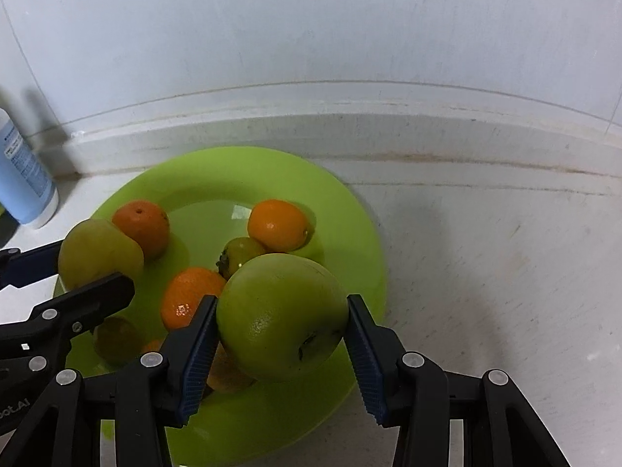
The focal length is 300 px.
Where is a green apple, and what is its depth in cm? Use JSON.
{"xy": [283, 308], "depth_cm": 9.2}
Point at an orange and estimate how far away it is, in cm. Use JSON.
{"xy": [144, 221], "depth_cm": 17.5}
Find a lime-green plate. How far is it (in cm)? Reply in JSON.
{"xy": [207, 190], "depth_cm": 22.2}
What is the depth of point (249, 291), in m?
0.10
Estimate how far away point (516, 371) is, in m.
0.12
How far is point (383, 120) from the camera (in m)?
0.21
